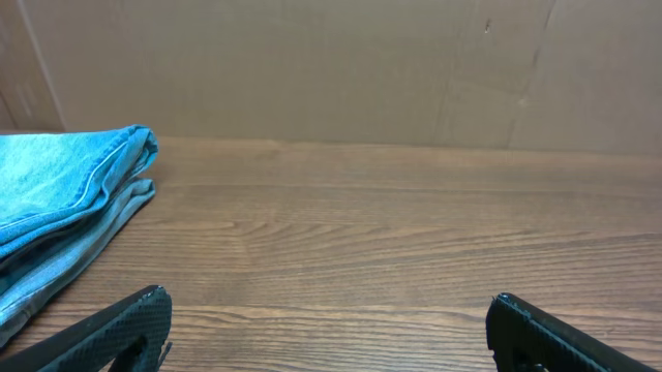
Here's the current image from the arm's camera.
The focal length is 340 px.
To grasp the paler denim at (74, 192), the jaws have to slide left.
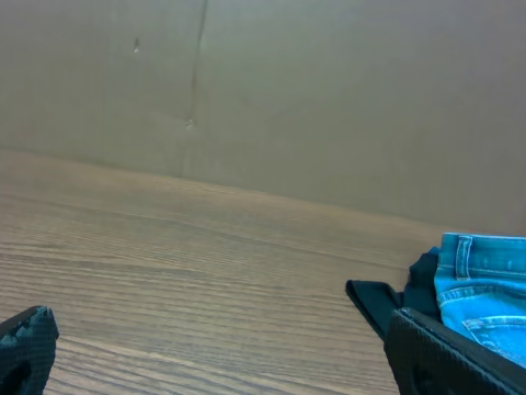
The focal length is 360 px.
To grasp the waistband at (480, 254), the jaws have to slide right.
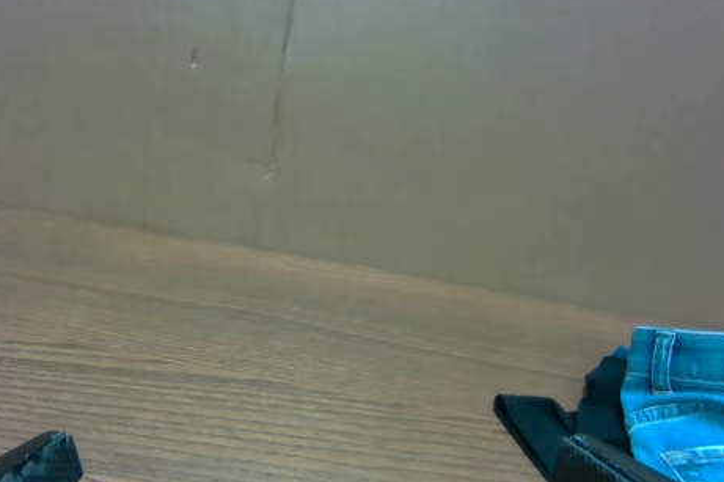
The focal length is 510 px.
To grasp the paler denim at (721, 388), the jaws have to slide right.
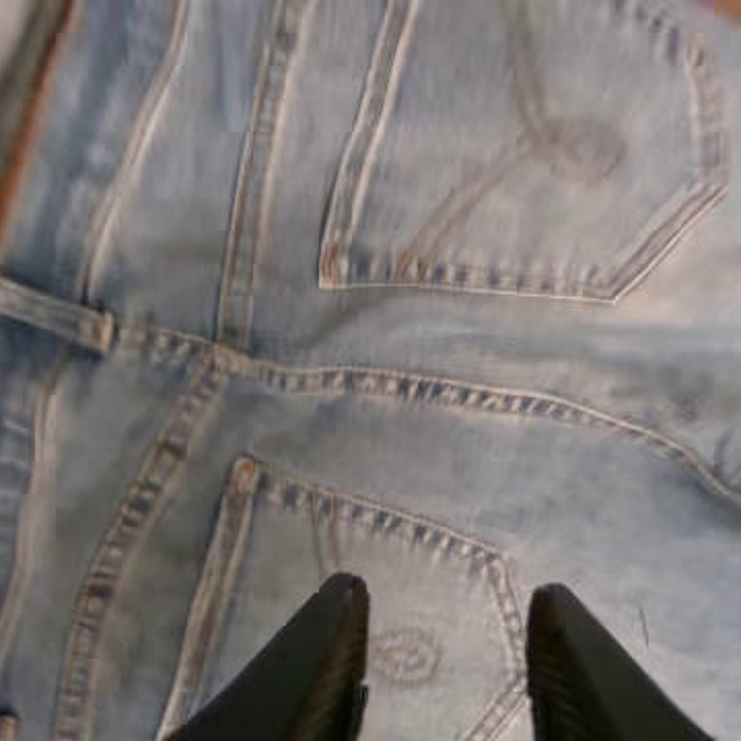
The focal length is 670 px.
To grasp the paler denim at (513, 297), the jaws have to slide right.
